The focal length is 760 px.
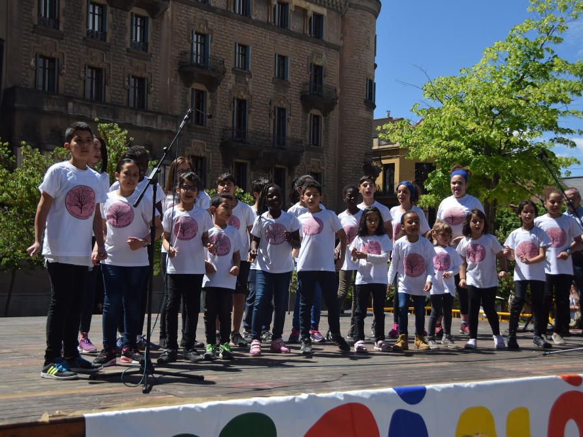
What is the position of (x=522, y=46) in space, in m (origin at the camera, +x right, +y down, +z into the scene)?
(8.96, -6.70, 29.78)

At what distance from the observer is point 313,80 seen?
43.2 m

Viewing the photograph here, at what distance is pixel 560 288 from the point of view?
10.0 m

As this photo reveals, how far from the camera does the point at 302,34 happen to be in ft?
139

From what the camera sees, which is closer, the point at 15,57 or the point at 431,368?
the point at 431,368

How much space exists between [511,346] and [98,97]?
28103 mm

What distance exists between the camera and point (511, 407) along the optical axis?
5.60 meters

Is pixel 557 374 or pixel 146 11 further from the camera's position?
pixel 146 11

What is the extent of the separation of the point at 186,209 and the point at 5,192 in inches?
859

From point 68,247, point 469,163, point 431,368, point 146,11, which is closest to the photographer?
point 68,247

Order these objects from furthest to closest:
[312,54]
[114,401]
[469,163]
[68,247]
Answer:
1. [312,54]
2. [469,163]
3. [68,247]
4. [114,401]

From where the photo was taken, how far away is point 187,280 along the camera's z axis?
7.07 meters

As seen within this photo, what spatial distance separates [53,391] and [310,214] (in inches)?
158

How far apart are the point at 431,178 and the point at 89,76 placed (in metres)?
15.6

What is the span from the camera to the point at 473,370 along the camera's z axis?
6.84 meters

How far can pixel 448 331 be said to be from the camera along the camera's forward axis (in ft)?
30.7

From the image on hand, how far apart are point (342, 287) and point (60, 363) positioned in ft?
15.9

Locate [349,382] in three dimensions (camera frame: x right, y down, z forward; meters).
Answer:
(0.44, 1.26, 5.88)

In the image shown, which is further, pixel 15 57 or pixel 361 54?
pixel 361 54

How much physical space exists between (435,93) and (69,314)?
2802cm

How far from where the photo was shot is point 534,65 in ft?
98.0

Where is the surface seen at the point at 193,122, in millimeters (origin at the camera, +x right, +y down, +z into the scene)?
(-4780, -4716, 37237)

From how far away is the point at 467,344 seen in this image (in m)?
9.01
